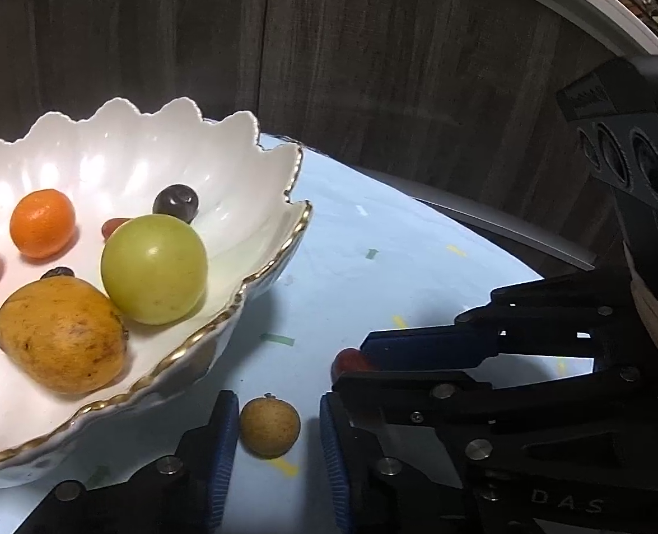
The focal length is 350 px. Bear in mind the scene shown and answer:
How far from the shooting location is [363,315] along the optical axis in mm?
180

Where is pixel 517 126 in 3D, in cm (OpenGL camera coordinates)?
(24.9, 18.8, -37.4)

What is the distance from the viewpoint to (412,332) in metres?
0.140

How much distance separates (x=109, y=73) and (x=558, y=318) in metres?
0.553

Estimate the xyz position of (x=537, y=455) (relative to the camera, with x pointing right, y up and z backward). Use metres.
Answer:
(0.056, -0.045, -0.067)

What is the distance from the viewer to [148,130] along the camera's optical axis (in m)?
0.220

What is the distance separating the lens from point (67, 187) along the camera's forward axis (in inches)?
7.98

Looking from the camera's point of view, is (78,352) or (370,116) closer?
(78,352)

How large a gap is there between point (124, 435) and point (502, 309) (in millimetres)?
163

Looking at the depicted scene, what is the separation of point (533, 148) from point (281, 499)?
18.84 inches

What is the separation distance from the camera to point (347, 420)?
0.318 feet

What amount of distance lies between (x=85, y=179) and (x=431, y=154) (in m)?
0.388

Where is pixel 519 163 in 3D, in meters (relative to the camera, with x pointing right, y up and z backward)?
(0.261, 0.147, -0.404)

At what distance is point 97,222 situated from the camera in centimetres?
19.3

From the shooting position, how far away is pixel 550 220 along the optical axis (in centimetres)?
44.7

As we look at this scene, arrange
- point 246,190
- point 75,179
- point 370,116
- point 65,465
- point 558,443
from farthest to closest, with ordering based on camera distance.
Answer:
1. point 370,116
2. point 75,179
3. point 246,190
4. point 65,465
5. point 558,443

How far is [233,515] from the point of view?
0.093 m

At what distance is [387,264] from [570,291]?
4.54 inches

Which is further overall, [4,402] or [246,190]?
[246,190]

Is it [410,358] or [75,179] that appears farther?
[75,179]

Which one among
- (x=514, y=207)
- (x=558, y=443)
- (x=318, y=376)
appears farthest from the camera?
(x=514, y=207)

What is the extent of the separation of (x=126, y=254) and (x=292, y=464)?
104mm

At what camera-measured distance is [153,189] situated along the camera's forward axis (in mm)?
218
